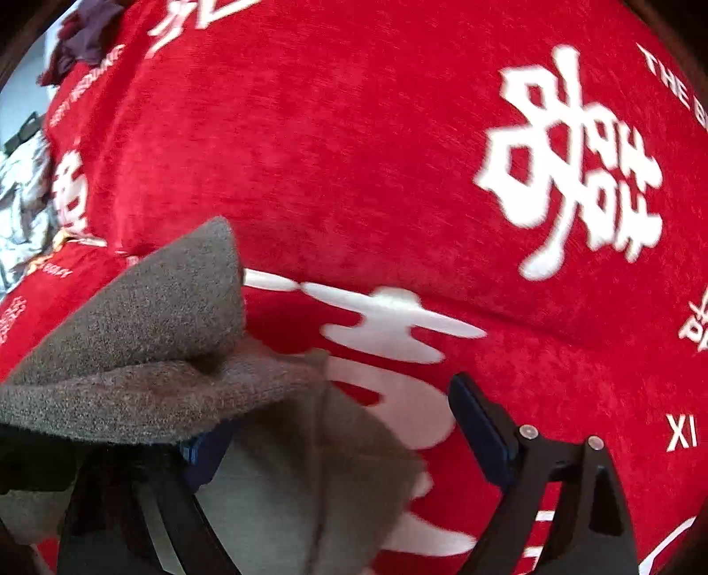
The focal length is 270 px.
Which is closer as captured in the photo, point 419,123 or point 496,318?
point 419,123

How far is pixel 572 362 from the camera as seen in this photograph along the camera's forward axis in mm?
203

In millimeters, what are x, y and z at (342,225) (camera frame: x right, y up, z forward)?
(-3, 56, 195)

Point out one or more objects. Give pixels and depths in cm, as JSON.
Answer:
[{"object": "grey garment", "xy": [146, 336], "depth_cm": 6.8}, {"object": "red cover", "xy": [354, 155], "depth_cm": 16.6}]

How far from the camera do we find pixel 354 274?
0.23m

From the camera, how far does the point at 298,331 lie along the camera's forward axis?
24.1 cm

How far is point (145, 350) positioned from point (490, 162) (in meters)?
0.20

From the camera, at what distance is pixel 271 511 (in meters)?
0.11

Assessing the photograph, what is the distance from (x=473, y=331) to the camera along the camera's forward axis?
9.42 inches

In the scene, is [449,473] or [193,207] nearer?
[449,473]

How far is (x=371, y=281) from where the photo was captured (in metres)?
0.24

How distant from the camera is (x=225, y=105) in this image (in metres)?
0.18

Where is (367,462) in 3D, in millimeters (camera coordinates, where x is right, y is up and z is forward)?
(11, -91, 136)

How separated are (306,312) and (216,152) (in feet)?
0.57

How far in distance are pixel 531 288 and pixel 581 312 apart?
6.6 cm

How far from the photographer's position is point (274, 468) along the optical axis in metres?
0.13

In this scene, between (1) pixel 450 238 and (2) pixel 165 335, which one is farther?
(1) pixel 450 238

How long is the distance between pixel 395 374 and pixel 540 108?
23.4 centimetres
